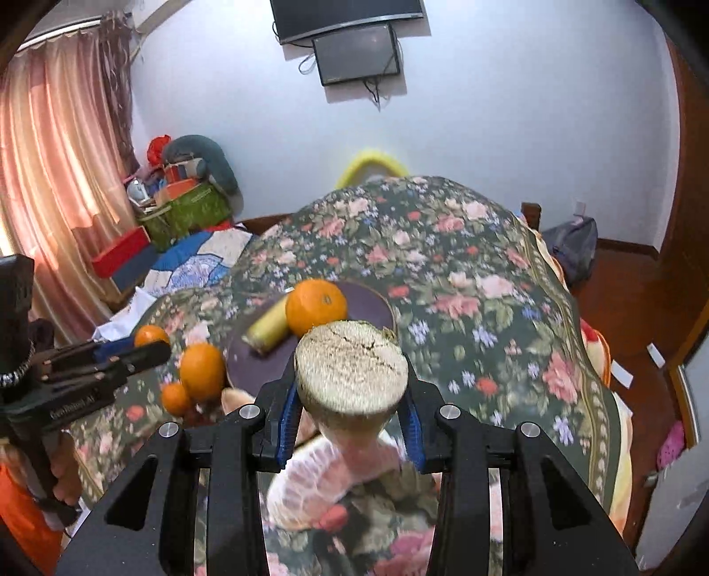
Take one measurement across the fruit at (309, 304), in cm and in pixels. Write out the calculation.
Actual size ≈ 6.3 cm
Endpoints: (286, 315), (341, 292)
Size in pixels = √((341 - 286)² + (315 - 292)²) = 60 px
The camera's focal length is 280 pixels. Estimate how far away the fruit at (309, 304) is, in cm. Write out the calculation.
Depth = focal length × actual size / size in pixels = 280 × 6.3 / 60 = 29.4 cm
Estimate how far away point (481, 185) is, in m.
1.277
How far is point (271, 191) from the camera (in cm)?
159.9
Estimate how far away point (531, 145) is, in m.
1.031
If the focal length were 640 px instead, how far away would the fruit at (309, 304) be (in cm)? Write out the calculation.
Depth = focal length × actual size / size in pixels = 640 × 6.3 / 60 = 67.2 cm
